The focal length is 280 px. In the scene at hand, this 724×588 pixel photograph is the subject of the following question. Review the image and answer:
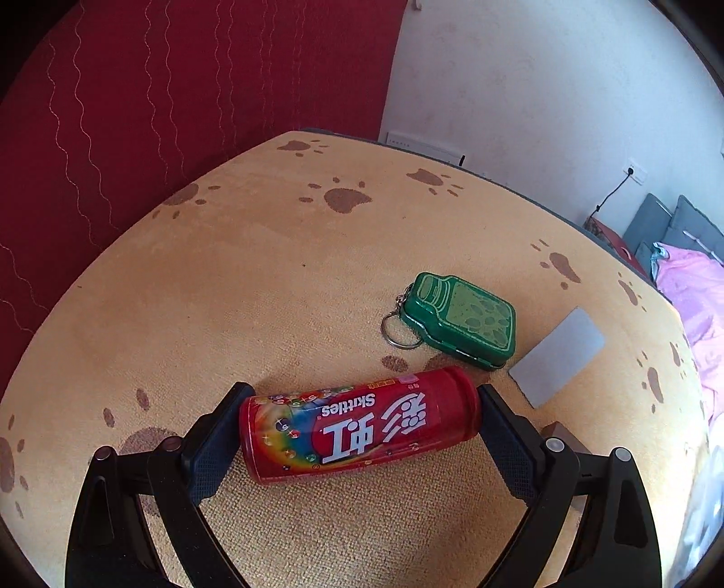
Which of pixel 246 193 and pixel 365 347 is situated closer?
pixel 365 347

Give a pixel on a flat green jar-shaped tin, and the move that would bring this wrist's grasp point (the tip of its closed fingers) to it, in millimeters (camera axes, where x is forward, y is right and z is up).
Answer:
[459,323], offset (1, 48, 27)

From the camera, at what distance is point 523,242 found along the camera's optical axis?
23.1 centimetres

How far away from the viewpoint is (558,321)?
173mm

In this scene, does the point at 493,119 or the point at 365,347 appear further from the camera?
the point at 493,119

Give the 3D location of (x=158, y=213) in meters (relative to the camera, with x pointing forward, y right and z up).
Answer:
(0.185, -0.179, 0.082)

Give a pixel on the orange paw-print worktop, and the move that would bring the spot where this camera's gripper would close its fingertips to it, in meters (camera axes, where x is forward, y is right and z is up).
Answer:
(253, 271), offset (0.028, -0.066, 0.057)

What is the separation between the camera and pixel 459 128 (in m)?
1.08

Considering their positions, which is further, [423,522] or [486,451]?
[486,451]

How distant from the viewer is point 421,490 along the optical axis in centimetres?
9.8

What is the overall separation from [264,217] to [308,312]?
0.10 m

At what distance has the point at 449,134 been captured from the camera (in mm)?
1126

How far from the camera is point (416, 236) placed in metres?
0.20

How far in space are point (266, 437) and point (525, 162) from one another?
150.6cm

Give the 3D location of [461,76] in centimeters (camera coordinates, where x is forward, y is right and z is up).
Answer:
(88.9, 44.9, 105.7)

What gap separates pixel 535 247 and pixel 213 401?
286mm

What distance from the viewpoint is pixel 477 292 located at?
147mm

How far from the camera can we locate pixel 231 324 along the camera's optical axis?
13.4 centimetres

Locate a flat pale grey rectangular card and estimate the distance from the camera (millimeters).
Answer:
(557,357), 126 millimeters

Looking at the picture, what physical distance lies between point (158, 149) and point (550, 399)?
1.212 ft
